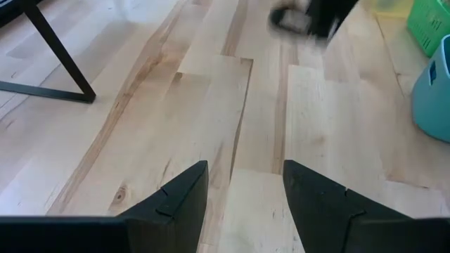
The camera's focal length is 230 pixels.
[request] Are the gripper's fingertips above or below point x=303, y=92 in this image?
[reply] Below.
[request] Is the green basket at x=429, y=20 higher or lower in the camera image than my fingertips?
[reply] Higher.
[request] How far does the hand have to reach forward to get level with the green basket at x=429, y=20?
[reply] 23.0 centimeters.
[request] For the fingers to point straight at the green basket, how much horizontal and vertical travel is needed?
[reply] Right 25.3 centimeters, then up 8.8 centimeters.
